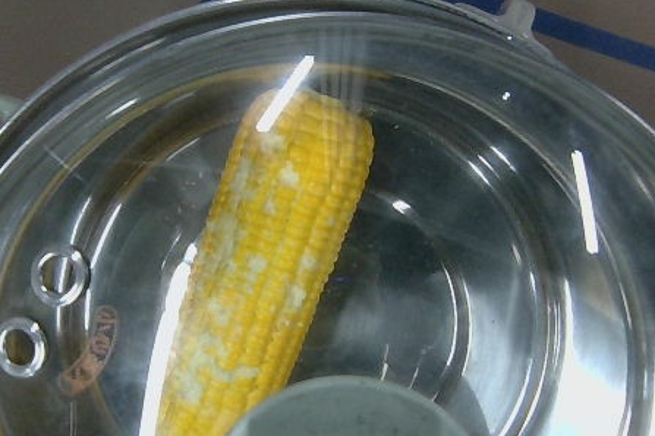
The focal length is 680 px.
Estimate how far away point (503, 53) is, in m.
0.18
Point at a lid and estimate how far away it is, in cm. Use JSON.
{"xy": [538, 274], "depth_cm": 25.8}
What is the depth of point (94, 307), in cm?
25.4
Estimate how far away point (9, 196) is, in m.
0.19
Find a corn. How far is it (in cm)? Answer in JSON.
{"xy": [295, 176], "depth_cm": 22.5}
